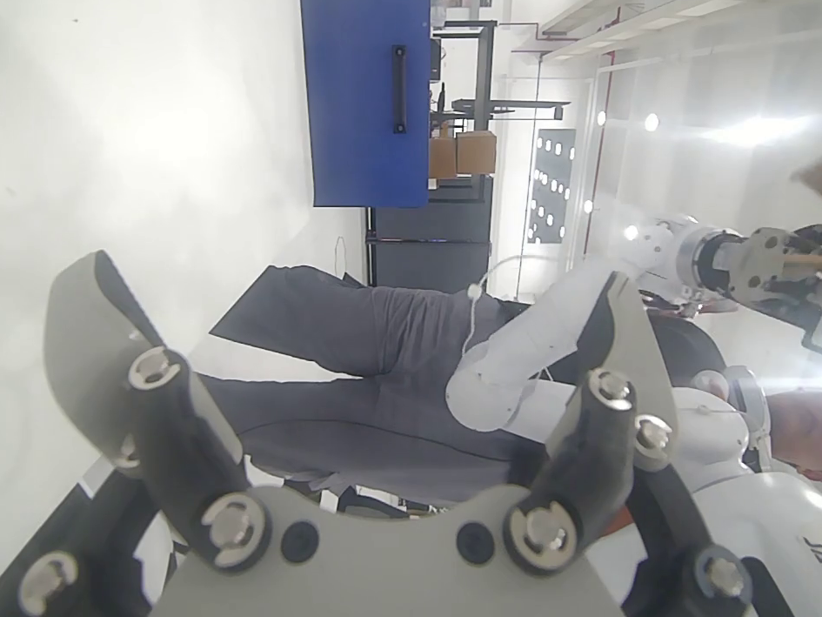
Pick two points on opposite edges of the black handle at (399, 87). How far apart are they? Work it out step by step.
Actual size ≈ 13.8 cm
Edge pixels: (399, 44), (399, 133)
Size in pixels = 133 - 44 = 89 px
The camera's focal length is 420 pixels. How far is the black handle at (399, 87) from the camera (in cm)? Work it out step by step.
Distance from the camera = focal length * actual size / size in pixels = 420 * 13.8 / 89 = 65.1 cm
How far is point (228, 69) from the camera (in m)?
0.384
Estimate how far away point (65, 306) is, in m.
0.083
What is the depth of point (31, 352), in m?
0.188
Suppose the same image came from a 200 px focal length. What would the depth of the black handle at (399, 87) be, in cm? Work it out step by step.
Distance from the camera = focal length * actual size / size in pixels = 200 * 13.8 / 89 = 31.0 cm
